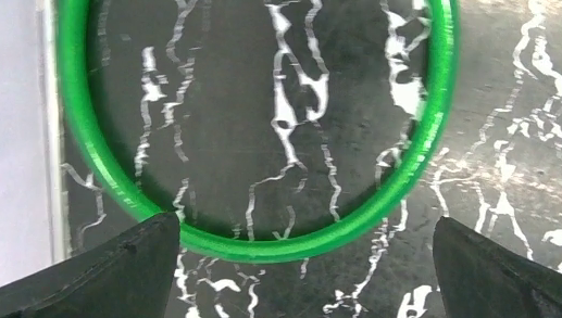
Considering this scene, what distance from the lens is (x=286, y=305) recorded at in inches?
10.81

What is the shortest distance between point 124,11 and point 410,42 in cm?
13.3

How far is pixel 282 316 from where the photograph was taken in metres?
0.278

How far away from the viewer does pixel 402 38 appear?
205 mm

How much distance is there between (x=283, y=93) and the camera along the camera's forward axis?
0.740 ft

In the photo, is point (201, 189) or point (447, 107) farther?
point (201, 189)

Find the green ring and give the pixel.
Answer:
(435, 66)

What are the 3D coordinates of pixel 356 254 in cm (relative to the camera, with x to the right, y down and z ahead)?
(4.1, 5.2, 25.2)

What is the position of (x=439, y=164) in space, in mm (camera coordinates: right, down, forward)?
(77, 3, 224)

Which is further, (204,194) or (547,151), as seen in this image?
(204,194)

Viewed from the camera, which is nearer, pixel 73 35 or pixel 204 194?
pixel 73 35

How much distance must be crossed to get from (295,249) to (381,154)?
2.71 inches

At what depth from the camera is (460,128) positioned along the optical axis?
0.215 meters

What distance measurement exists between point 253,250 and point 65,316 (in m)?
0.175

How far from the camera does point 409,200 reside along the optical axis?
0.234 m

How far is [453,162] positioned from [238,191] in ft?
0.362

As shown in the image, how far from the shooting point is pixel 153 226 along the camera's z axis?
131 millimetres

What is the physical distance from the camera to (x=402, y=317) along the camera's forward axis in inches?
10.32
